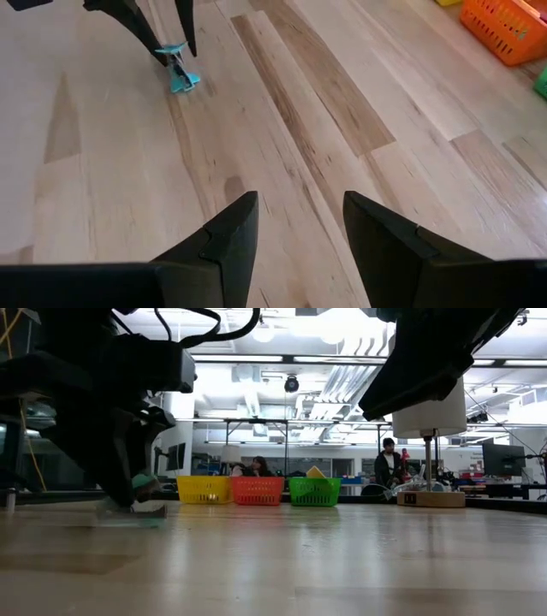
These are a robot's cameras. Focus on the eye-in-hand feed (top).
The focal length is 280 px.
<question>How far is the stapler remover at (177,73) from my fingertips?</question>
<answer>Distance is 23.2 centimetres.</answer>
